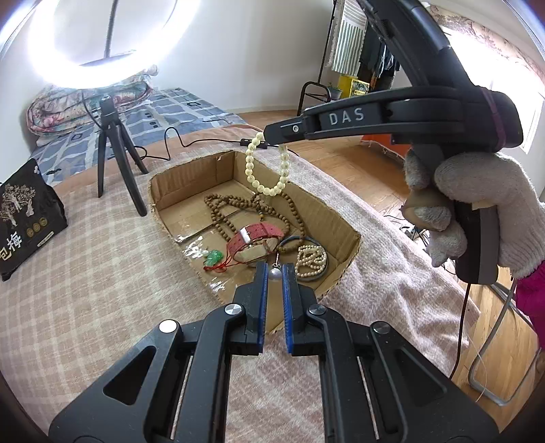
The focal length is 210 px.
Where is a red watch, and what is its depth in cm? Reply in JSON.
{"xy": [237, 248], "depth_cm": 21.9}
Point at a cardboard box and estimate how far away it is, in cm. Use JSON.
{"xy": [178, 189], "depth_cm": 31.2}
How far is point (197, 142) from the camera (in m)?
0.495
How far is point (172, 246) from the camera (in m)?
0.264
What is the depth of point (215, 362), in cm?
5.2
